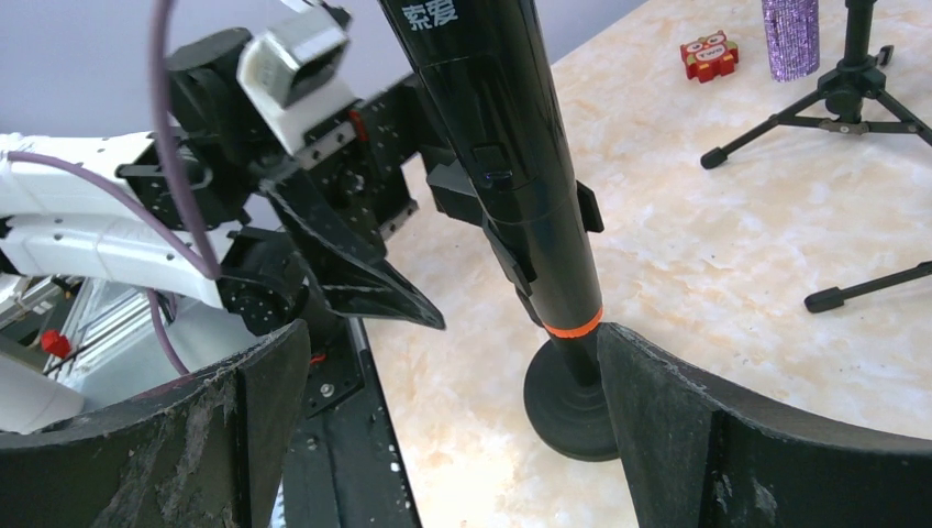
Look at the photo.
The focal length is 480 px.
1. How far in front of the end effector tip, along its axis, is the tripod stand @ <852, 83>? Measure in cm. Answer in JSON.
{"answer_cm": 26.3}
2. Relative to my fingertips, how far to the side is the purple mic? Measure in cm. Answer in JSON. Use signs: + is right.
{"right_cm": 28.8}
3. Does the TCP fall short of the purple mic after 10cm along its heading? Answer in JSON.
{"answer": true}
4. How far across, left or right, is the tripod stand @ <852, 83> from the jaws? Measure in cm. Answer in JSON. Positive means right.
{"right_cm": 30.4}
